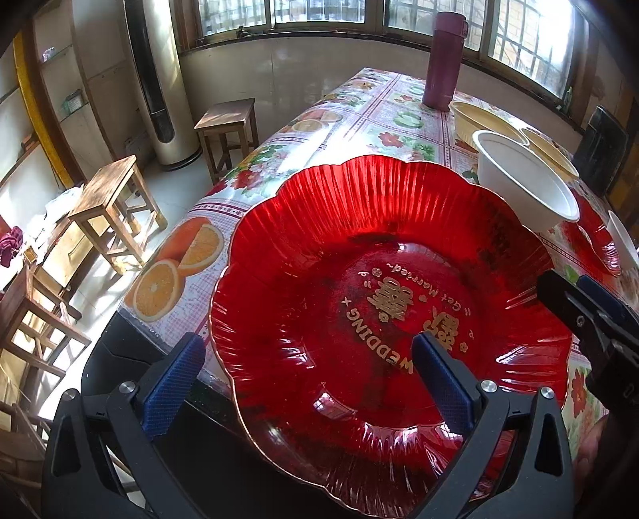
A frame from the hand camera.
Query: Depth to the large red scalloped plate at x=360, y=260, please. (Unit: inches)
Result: 6.3
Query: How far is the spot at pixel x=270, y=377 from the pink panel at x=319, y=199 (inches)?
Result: not in frame
